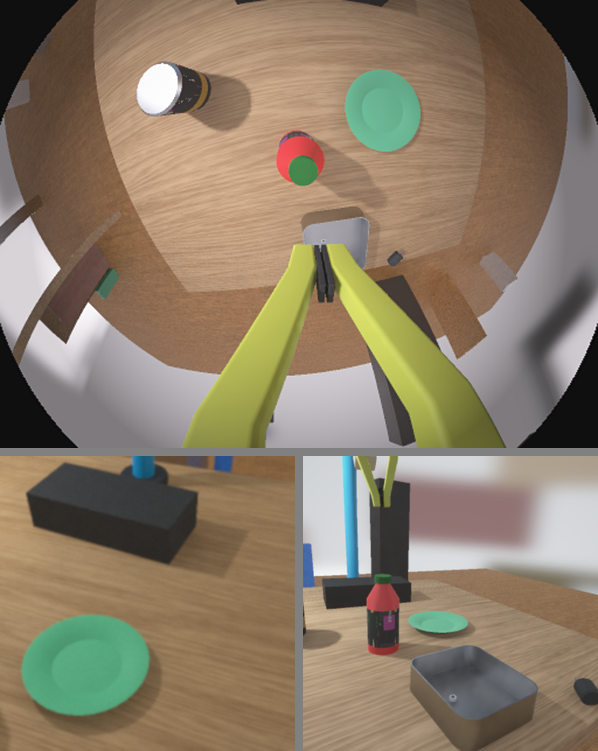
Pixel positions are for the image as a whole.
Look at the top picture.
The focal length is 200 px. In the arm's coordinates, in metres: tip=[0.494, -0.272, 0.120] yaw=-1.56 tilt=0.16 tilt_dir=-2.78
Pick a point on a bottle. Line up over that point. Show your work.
Bottle: at (302, 164)
Where the gripper would land: (302, 175)
Error right in the picture ≈ 0.000 m
Error up in the picture ≈ 0.011 m
Picture right, in the arm's axes = (cos(yaw), sin(yaw)) = (cos(-1.56), sin(-1.56)) = (0.011, -1.000)
Picture up, in the arm's axes = (-sin(yaw), cos(yaw)) = (1.000, 0.011)
Move = error right × picture right + error up × picture up = 0.000 × (0.011, -1.000) + 0.011 × (1.000, 0.011) = (0.011, 0.000) m
Target = tip + move = (0.494, -0.272) + (0.011, 0.000) = (0.505, -0.272) m
Distance to move = √(0.011² + 0.000²) = 0.011 m
Lined up before moving (within 0.02 m)? 0.011 < 0.02, so yes
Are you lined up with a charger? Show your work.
Charger: at (396, 258)
Where the gripper would land: (302, 175)
Error right in the picture ≈ 0.247 m
Error up in the picture ≈ -0.250 m
Picture right, in the arm's axes = (cos(yaw), sin(yaw)) = (cos(-1.56), sin(-1.56)) = (0.011, -1.000)
Picture up, in the arm's axes = (-sin(yaw), cos(yaw)) = (1.000, 0.011)
Move = error right × picture right + error up × picture up = 0.247 × (0.011, -1.000) + (-0.250) × (1.000, 0.011) = (-0.247, -0.250) m
Target = tip + move = (0.494, -0.272) + (-0.247, -0.250) = (0.247, -0.522) m
Distance to move = √((-0.247)² + (-0.250)²) = 0.351 m
Lined up (within 0.02 m)? 0.351 ≥ 0.02, so no
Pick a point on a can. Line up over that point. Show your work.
Can: at (172, 90)
Where the gripper would land: (302, 175)
Error right in the picture ≈ -0.150 m
Error up in the picture ≈ 0.111 m
Picture right, in the arm's axes = (cos(yaw), sin(yaw)) = (cos(-1.56), sin(-1.56)) = (0.011, -1.000)
Picture up, in the arm's axes = (-sin(yaw), cos(yaw)) = (1.000, 0.011)
Move = error right × picture right + error up × picture up = -0.150 × (0.011, -1.000) + 0.111 × (1.000, 0.011) = (0.109, 0.151) m
Target = tip + move = (0.494, -0.272) + (0.109, 0.151) = (0.603, -0.121) m
Distance to move = √(0.109² + 0.151²) = 0.186 m
Lined up before moving (within 0.02 m)? 0.186 ≥ 0.02, so no
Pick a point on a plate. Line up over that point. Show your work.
Plate: at (382, 109)
Where the gripper would land: (302, 175)
Error right in the picture ≈ 0.151 m
Error up in the picture ≈ 0.078 m
Picture right, in the arm's axes = (cos(yaw), sin(yaw)) = (cos(-1.56), sin(-1.56)) = (0.011, -1.000)
Picture up, in the arm's axes = (-sin(yaw), cos(yaw)) = (1.000, 0.011)
Move = error right × picture right + error up × picture up = 0.151 × (0.011, -1.000) + 0.078 × (1.000, 0.011) = (0.080, -0.150) m
Target = tip + move = (0.494, -0.272) + (0.080, -0.150) = (0.574, -0.422) m
Distance to move = √(0.080² + (-0.150)²) = 0.170 m
Lined up before moving (within 0.02 m)? 0.170 ≥ 0.02, so no
